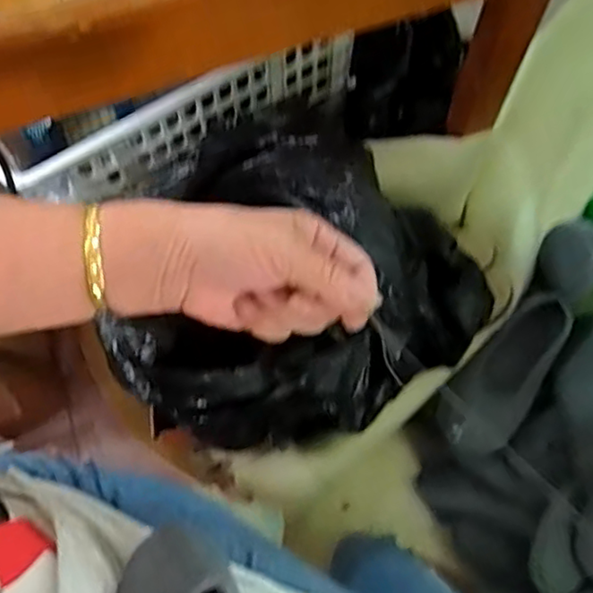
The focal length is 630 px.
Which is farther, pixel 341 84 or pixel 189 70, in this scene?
pixel 341 84

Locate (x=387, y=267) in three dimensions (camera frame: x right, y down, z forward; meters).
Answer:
(0.091, -0.029, 0.635)

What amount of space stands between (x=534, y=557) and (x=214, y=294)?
22.11 inches

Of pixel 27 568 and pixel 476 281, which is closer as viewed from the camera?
pixel 27 568

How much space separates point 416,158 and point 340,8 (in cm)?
33.5

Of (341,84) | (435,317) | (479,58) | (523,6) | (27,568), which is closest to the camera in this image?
(27,568)

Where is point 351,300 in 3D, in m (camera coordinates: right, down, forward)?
(0.030, 0.002, 0.347)

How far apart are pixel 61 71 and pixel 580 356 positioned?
69.8 centimetres

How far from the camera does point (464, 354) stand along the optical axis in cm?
80.5

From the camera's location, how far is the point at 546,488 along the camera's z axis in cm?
75.9

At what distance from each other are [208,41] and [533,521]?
0.645 m

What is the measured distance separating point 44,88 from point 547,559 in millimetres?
691

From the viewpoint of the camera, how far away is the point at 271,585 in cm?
42.5

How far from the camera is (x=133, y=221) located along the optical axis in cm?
34.5

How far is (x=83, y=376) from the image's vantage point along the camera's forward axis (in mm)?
814

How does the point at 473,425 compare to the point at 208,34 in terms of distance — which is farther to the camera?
the point at 473,425

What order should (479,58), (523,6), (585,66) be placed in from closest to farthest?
(523,6) < (479,58) < (585,66)

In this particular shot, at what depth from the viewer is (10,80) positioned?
43.9 cm

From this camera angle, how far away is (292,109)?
0.744 m

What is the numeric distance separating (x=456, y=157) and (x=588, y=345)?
30.1cm

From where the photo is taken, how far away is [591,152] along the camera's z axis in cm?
108.9

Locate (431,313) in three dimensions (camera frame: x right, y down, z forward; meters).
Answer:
(0.160, 0.020, 0.755)

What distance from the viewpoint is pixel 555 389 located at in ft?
2.715
